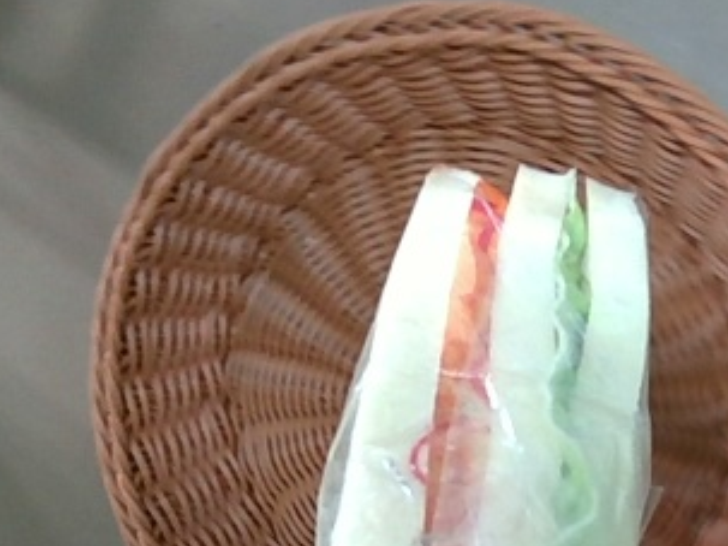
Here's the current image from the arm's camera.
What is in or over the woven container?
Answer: A sandwich in clear plastic wrap is in or over the basket.
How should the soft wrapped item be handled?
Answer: Grip it gently so that it doesn't get squashed.
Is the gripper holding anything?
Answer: No gripper fingers are clearly visible, so I can't tell whether it is holding anything.
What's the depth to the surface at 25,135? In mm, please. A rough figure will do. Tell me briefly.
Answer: Somewhere near 477 mm.
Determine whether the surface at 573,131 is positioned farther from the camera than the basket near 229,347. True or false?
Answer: False
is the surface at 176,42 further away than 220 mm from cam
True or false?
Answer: True
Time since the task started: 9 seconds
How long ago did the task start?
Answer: The task started 9 seconds ago.
